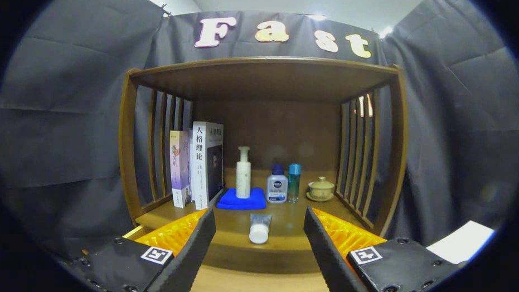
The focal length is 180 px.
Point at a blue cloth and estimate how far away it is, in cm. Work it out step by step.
Position in the image: (230, 203)
Endpoints: (219, 199), (264, 198)
Apparent size = √((264 - 219)² + (199 - 198)²) = 45 px
Actual size ≈ 12.5 cm
Distance = focal length × actual size / apparent size = 180 × 12.5 / 45 = 50.0 cm
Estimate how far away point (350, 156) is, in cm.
49.0
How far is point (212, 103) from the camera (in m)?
0.638
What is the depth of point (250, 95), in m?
0.547
